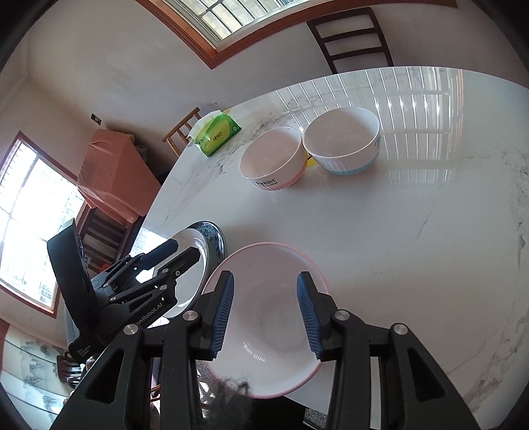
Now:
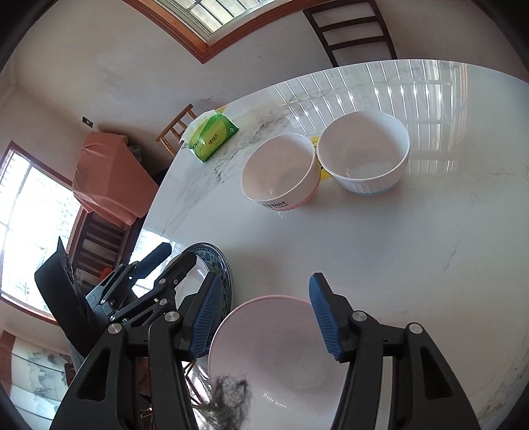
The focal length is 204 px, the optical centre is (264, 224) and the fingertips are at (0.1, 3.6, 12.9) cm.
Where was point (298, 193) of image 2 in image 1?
[285, 173]
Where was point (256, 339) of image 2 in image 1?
[243, 295]
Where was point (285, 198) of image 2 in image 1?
[274, 176]
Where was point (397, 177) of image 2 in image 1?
[370, 157]
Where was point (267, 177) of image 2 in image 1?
[262, 164]
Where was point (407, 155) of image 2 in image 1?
[376, 137]
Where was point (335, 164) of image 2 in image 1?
[319, 151]
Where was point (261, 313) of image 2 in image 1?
[248, 265]
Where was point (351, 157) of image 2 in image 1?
[333, 146]
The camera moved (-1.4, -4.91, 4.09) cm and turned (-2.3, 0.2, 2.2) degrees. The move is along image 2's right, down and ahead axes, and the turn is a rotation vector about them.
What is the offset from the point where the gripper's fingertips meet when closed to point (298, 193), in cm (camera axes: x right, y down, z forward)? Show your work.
In image 1: (285, 173)
Lens distortion: small
With the camera's turn undone = (285, 173) rotated by (2.3, -0.2, -2.2) degrees = (282, 163)
Disparity in y = 163 - 193 = -30 px
Pixels from centre = 163 - 224 = -61 px
Depth = (focal length · move down - pixels from centre · move ahead) / disparity = (204 · (-4.91) - (-61) · 4.09) / (-30) = (-1001.64 - (-249.49)) / (-30) = -752.15 / (-30) = 25.1 cm
Right of the camera ≈ 4.3 cm
Down from the camera ≈ -3.9 cm
From the fingertips = (right, down, depth) - fingertips = (4.3, -3.9, 25.1) - (0.1, 3.6, 12.9) = (4.2, -7.5, 12.2) cm
Between the fingers? no
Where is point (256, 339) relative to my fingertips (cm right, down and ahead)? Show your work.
In image 1: (243, 295)
Lens distortion: too large to triangulate
Estimated depth ≈ 19.9 cm
Right of the camera ≈ -0.8 cm
Down from the camera ≈ 12.6 cm
From the fingertips = (right, down, depth) - fingertips = (-0.8, 12.6, 19.9) - (0.1, 3.6, 12.9) = (-0.9, 9.0, 7.0) cm
Between the fingers? no
